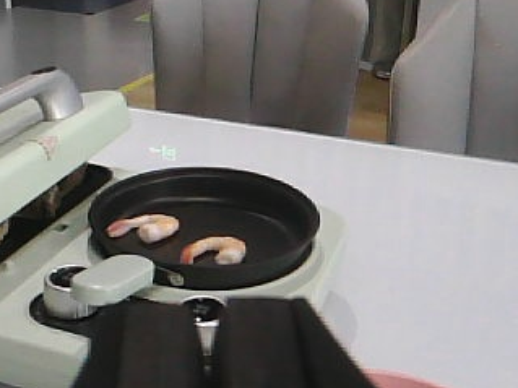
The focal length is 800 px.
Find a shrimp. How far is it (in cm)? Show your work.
Position in the image: (231, 249)
Edge pixels: (182, 250), (246, 250)
Apparent size = 246 - 182 = 64 px
True size: about 4.3 cm
Distance = focal length * true size / apparent size = 800 * 4.3 / 64 = 53.8 cm
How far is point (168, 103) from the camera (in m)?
1.842
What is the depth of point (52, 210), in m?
0.598
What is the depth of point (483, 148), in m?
1.316
